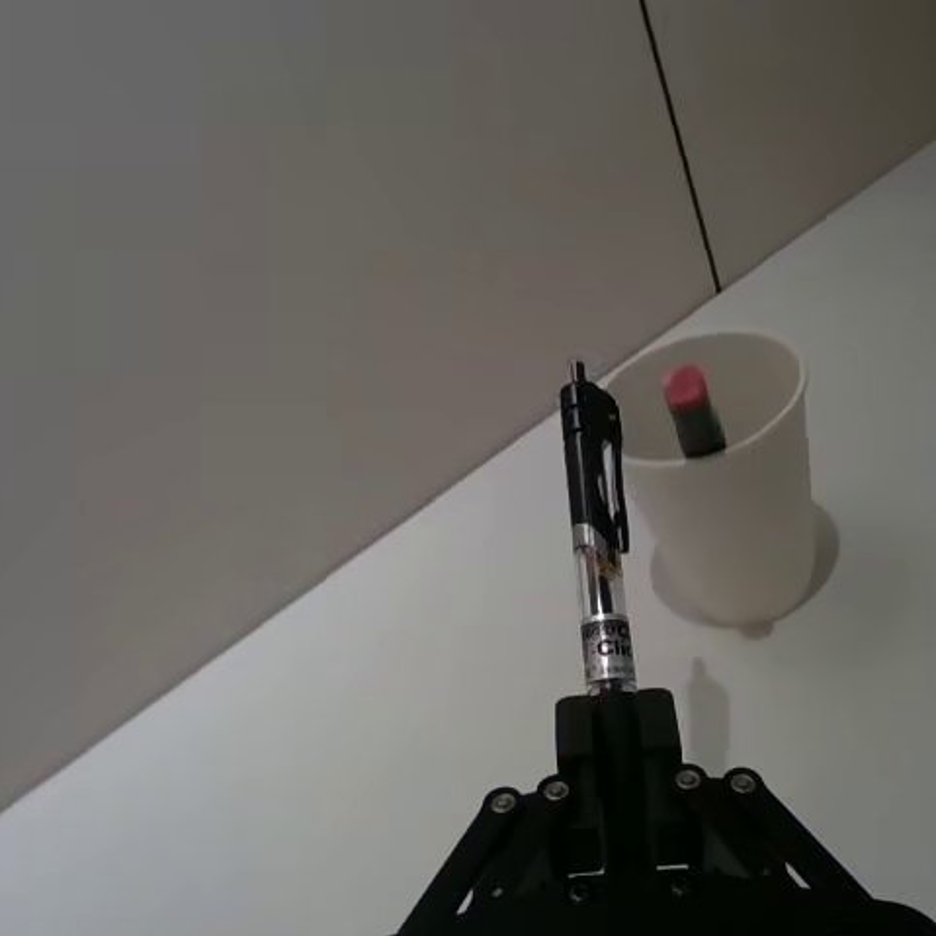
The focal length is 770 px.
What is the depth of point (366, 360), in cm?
45.2
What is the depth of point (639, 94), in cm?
48.0
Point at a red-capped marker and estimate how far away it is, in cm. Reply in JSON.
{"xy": [700, 434], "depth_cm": 28.0}
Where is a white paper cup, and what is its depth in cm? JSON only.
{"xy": [729, 516], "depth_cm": 29.4}
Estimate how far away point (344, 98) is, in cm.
38.8
